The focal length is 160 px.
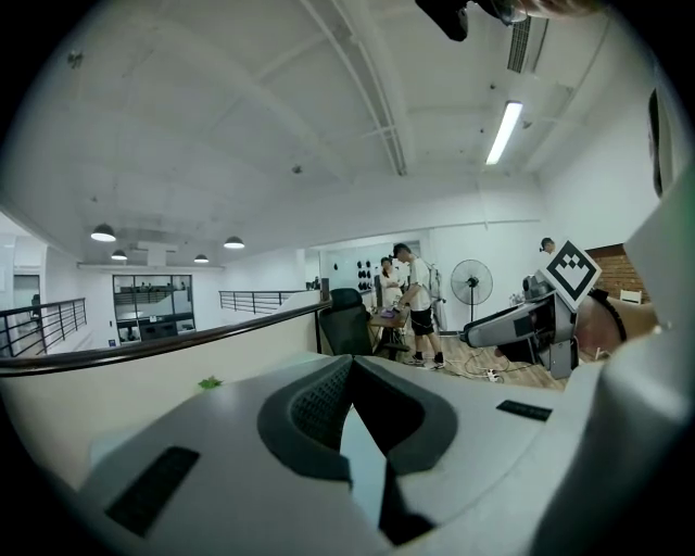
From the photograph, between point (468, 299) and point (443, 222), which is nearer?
point (468, 299)

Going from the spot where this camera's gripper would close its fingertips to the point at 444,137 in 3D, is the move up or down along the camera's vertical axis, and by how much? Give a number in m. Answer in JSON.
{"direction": "up", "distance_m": 2.401}

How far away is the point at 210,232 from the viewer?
4631 millimetres

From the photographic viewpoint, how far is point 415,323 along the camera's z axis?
84.25 inches

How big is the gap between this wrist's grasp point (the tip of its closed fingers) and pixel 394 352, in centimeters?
142.8

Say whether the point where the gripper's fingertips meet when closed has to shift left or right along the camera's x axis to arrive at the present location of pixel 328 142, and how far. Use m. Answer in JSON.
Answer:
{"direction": "left", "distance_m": 0.370}

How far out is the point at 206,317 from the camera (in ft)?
16.741

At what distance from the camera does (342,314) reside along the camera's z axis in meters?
1.335

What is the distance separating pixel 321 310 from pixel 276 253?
4.124 metres

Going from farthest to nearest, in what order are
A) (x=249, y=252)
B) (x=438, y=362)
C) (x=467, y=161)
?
(x=249, y=252)
(x=467, y=161)
(x=438, y=362)

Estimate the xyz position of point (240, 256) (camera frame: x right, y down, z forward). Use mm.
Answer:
(-3822, -673, 5154)

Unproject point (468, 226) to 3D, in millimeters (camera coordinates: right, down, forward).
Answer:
(2346, -976, 2748)

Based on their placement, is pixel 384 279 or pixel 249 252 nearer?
pixel 384 279

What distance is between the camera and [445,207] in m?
2.877

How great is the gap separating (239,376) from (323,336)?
30.22 inches

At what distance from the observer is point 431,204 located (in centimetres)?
298.4

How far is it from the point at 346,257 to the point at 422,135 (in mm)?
4310

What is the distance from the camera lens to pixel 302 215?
4123 mm

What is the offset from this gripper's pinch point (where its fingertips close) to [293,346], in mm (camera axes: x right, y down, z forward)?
(-383, 429, 921)

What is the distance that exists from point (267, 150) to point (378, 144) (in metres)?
1.994

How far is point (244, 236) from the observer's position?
5035 millimetres

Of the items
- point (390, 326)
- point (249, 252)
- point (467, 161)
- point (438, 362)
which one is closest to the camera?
point (390, 326)

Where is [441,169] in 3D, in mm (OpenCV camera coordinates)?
(1938, -2234, 2839)

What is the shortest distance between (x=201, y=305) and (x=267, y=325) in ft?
21.910

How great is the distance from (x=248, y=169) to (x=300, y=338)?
11.739ft

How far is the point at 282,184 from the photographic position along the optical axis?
3519 millimetres

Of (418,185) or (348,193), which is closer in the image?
(418,185)
